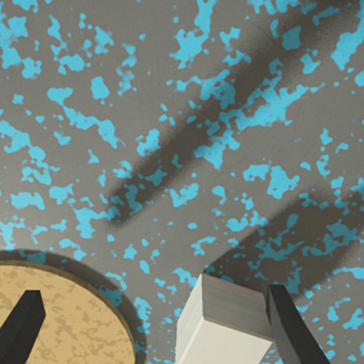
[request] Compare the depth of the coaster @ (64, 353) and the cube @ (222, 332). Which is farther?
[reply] coaster
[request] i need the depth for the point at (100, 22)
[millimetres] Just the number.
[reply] 120
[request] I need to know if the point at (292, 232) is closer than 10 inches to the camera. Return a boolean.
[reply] True
